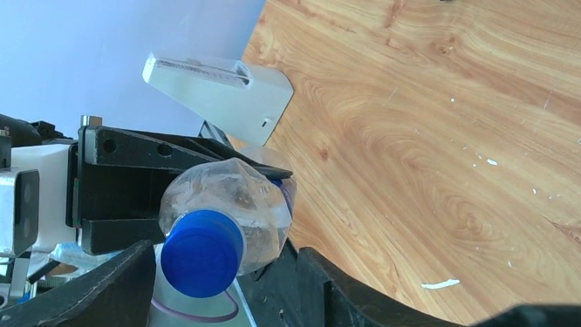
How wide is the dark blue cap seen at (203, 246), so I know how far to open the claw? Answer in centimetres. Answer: 2.8 cm
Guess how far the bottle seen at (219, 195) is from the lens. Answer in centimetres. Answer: 17.2 cm
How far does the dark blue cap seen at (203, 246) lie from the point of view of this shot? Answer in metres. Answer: 0.134 m
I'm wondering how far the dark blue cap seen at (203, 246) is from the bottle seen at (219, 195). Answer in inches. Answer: 1.7 in
